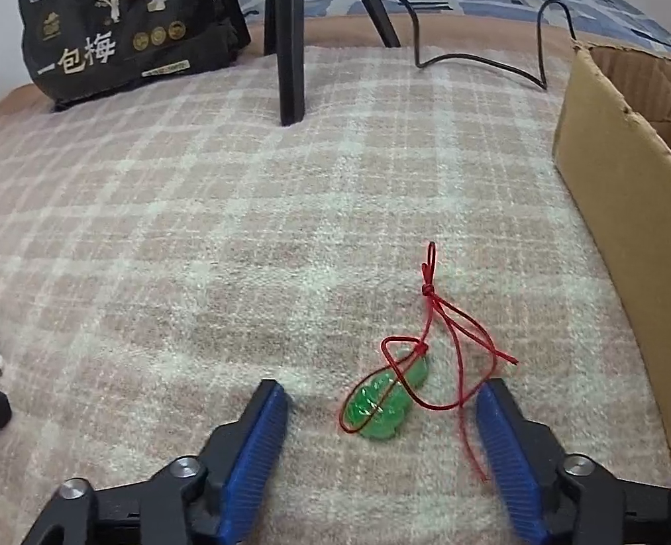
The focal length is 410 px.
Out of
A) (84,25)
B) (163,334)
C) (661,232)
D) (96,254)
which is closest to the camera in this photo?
(661,232)

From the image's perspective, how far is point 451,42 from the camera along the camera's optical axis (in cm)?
28.7

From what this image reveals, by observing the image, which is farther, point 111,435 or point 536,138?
point 536,138

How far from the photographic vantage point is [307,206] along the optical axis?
17.3 cm

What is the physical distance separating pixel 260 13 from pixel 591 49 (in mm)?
453

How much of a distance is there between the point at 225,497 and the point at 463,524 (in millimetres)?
61

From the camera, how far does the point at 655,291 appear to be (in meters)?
0.094

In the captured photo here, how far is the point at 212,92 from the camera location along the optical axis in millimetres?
271

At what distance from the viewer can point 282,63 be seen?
22.6 cm

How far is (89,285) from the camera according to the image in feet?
0.533

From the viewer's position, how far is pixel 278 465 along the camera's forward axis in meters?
0.106

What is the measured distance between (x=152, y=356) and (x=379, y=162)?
13.0cm

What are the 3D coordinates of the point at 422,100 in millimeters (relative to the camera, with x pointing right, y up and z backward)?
(49, 103, -224)

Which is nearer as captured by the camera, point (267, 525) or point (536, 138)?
point (267, 525)

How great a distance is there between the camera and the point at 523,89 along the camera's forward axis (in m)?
0.228

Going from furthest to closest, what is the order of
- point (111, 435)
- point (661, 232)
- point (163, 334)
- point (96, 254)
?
point (96, 254) → point (163, 334) → point (111, 435) → point (661, 232)

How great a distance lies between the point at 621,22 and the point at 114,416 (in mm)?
732

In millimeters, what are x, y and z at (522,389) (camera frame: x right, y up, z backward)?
(55, -35, -109)

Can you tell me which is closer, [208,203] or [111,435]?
[111,435]

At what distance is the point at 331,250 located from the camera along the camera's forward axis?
0.155 m

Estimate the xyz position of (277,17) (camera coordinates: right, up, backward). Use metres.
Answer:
(-0.039, 0.156, -0.214)

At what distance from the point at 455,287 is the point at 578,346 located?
0.047m

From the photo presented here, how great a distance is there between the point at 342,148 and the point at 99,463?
17.5cm
